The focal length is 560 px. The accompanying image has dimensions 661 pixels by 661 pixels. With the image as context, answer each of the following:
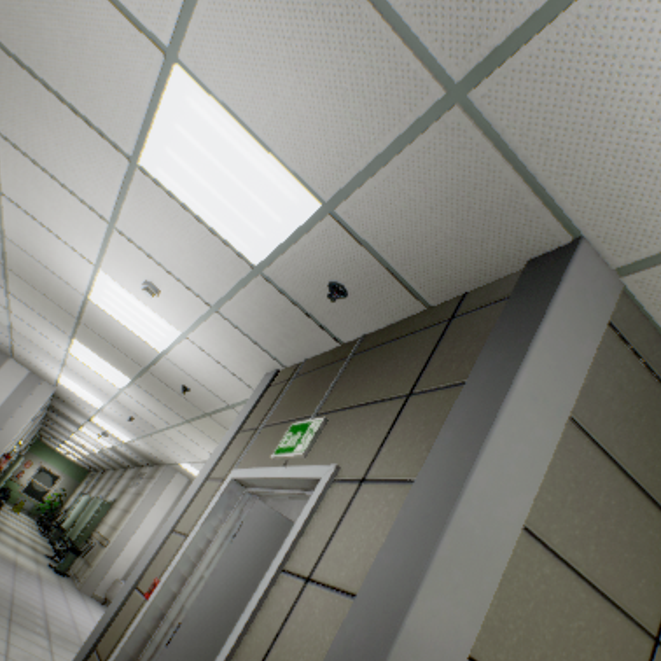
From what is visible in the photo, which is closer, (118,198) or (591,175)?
(591,175)

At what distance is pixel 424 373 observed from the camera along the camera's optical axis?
2.75 m

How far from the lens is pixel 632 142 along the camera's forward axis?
6.72ft

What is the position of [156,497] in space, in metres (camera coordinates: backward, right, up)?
(-12.52, -4.06, -3.93)

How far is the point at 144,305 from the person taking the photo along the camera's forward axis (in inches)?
218

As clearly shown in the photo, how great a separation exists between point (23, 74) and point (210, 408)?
4.43 meters

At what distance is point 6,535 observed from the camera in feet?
43.3

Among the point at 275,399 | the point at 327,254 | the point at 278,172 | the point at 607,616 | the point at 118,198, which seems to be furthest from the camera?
the point at 275,399

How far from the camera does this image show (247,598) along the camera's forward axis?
3.68 metres

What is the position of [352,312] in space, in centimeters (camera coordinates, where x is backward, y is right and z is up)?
(-374, 14, 9)

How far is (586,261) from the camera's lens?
7.84 ft

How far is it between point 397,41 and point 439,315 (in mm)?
1347

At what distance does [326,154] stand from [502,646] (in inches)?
88.2

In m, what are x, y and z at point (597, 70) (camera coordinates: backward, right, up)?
(-1.95, 0.84, 0.80)

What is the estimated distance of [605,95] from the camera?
6.51ft

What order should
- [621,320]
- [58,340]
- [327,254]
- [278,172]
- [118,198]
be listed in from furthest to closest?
[58,340] > [118,198] > [327,254] > [278,172] > [621,320]

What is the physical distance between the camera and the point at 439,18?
208 cm

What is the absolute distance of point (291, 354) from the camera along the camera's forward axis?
4704 millimetres

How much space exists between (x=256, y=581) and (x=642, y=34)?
3566 millimetres

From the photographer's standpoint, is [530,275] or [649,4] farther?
[530,275]

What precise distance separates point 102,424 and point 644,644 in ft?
41.6

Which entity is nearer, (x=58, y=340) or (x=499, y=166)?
(x=499, y=166)

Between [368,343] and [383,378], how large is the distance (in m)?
0.63
